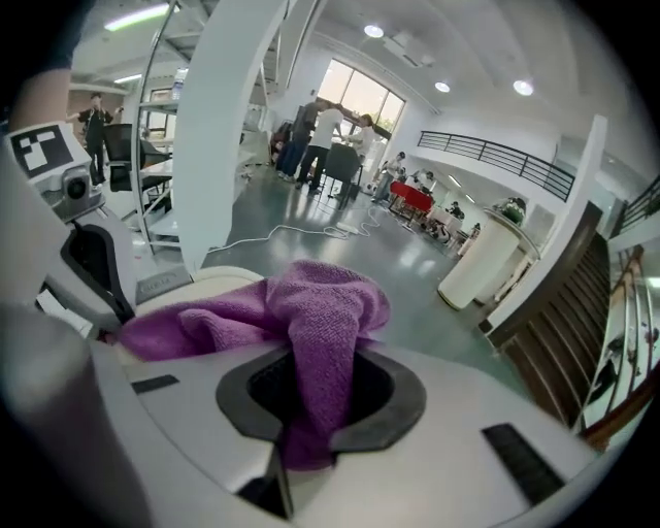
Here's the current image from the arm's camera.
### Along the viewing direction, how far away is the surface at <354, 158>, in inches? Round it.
66

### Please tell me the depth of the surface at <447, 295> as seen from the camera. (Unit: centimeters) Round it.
103

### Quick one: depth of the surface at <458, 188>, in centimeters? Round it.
513

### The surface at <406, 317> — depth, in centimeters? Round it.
79

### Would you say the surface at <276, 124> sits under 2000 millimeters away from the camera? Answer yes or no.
no

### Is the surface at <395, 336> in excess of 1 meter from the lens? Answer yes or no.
no

